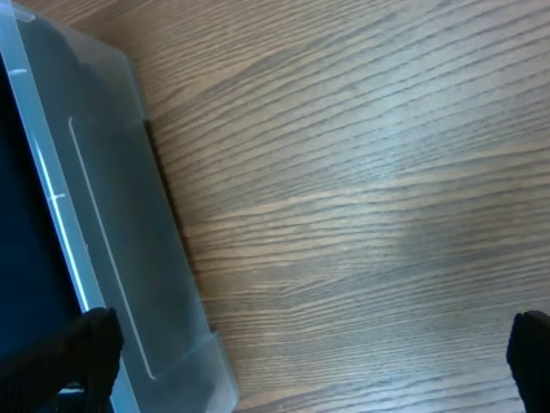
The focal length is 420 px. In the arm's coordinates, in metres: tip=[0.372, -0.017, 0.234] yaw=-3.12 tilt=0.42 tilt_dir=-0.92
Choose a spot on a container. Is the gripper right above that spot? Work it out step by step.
Container: pixel (83, 115)
Where the gripper would land: (397, 196)
Offset right in the picture ≈ -0.219 m
Offset up in the picture ≈ 0.062 m
Picture right, in the arm's axes = (cos(yaw), sin(yaw)) = (cos(-3.12), sin(-3.12)) = (-1.000, -0.022)
Picture up, in the arm's axes = (-sin(yaw), cos(yaw)) = (0.022, -1.000)
Move = offset right × picture right + offset up × picture up = -0.219 × (-1.000, -0.022) + 0.062 × (0.022, -1.000) = (0.220, -0.057) m
New position = tip + move = (0.372, -0.017) + (0.220, -0.057) = (0.592, -0.074) m
Length of the move = √(0.220² + (-0.057)²) = 0.227 m
Lined up (within 0.02 m)? 0.227 ≥ 0.02, so no
